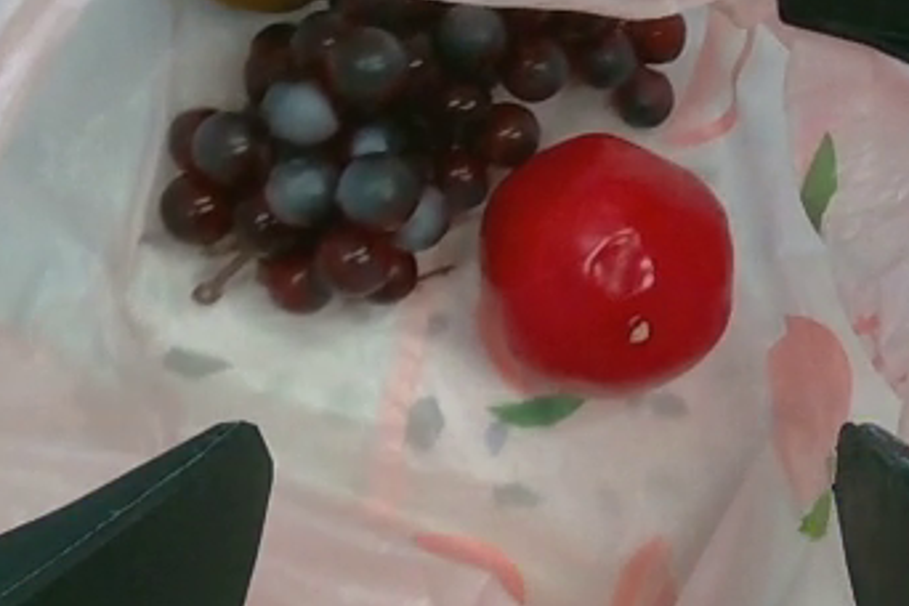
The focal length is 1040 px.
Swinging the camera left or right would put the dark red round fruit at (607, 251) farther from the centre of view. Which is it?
left
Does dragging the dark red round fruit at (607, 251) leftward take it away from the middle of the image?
no
